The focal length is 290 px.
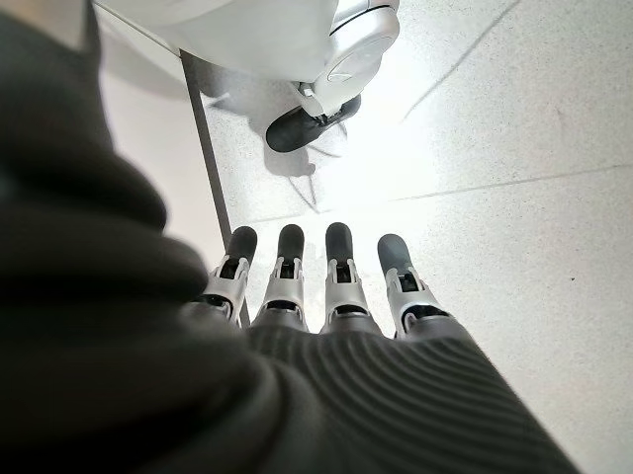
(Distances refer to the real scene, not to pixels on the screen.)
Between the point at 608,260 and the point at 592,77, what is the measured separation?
30.4 cm

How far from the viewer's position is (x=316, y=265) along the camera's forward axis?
60.6 cm

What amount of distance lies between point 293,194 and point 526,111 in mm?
415

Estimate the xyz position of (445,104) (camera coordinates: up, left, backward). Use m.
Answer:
(0.228, -0.263, -0.502)

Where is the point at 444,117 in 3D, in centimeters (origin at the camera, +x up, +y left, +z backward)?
(20.8, -26.3, -50.6)

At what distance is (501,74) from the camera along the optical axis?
47.8 cm

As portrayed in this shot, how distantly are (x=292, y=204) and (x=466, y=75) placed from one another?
36.8cm

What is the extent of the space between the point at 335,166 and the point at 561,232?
40.5cm

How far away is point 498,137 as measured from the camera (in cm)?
49.6

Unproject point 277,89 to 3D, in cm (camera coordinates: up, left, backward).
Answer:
(28.0, 2.6, -55.6)

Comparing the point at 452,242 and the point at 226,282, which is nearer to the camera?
the point at 226,282

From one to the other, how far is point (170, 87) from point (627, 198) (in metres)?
0.756

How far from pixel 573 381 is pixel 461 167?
462mm

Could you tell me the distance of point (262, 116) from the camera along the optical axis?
1.880 feet

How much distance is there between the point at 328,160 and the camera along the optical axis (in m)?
0.558

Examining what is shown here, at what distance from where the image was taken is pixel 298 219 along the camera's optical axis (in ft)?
1.953

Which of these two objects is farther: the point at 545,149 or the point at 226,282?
the point at 545,149

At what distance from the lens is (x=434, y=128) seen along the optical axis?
512mm

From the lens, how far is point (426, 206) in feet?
1.768

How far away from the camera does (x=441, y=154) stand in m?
0.518
